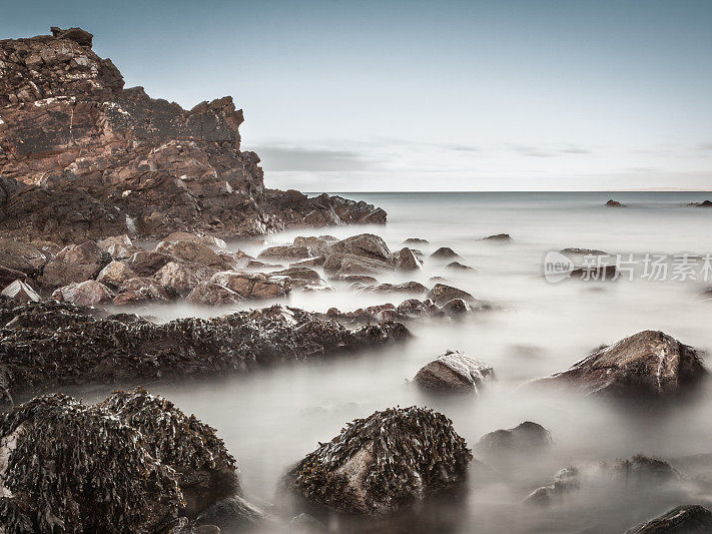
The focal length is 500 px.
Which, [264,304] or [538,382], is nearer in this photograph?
[538,382]

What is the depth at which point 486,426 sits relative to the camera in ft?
16.5

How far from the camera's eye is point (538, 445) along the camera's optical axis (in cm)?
452

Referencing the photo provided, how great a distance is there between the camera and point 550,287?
12.2 meters

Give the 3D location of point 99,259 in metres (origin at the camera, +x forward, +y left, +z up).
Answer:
(11.49, 5.78, 0.16)

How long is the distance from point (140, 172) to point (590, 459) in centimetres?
2546

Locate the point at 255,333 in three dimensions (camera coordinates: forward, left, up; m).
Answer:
(6.73, 1.33, -0.88)

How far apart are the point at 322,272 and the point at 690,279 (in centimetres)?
1006

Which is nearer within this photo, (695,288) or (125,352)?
(125,352)

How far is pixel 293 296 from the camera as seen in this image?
1037 centimetres

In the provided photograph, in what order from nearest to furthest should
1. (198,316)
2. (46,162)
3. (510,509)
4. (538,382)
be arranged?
(510,509) < (538,382) < (198,316) < (46,162)

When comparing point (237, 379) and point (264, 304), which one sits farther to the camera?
point (264, 304)

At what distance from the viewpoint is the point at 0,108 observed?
2734cm

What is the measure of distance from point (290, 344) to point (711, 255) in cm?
1871

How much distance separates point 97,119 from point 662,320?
29516mm

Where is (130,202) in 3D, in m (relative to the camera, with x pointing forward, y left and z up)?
(23.96, 10.60, 3.01)

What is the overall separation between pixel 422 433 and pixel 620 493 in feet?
5.33

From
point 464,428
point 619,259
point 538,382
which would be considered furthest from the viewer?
point 619,259

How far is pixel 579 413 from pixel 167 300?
23.9 ft

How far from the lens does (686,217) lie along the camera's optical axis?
40004mm

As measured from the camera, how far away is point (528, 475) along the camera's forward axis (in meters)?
4.13

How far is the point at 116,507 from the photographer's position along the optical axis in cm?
299

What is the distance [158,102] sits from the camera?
105 ft
